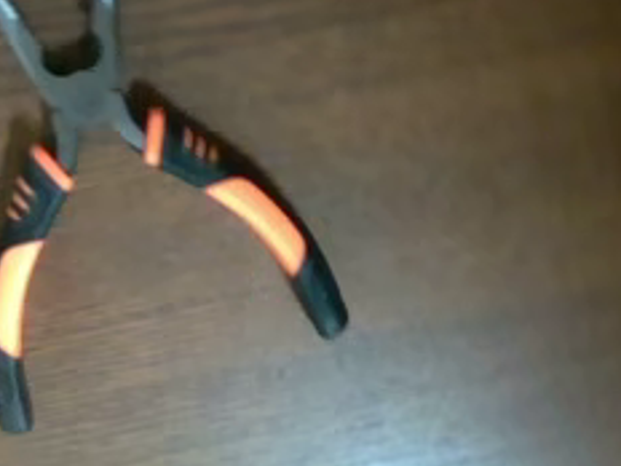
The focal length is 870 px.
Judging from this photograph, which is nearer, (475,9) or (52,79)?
(52,79)

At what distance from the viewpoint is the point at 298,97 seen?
28.4cm

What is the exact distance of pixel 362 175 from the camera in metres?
0.291

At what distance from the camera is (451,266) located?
0.988 feet

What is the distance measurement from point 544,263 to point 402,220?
51 mm

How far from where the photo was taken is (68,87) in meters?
0.256

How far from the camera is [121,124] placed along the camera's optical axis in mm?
260

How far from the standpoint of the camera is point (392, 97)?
29.0cm

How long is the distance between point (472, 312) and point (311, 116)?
86 mm

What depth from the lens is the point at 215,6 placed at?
27.5 centimetres

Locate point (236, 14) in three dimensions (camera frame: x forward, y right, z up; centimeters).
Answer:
(27.6, -2.4, 6.9)

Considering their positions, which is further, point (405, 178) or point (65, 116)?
point (405, 178)

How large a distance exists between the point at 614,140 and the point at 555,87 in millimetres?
27

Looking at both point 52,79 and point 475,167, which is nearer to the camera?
point 52,79

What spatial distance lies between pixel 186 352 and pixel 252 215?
2.12 inches

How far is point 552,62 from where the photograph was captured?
0.981 ft

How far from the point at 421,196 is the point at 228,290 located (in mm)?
70

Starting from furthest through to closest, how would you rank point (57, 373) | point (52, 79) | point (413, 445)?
point (413, 445) → point (57, 373) → point (52, 79)

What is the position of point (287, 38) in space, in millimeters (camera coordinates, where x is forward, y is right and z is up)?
(281, -8, 61)

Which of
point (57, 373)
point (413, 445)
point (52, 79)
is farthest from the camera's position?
point (413, 445)

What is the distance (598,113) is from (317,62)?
0.309 ft

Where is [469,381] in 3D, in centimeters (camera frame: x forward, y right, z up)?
(30.8, 5.3, -5.1)

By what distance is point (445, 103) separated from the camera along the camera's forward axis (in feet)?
0.964
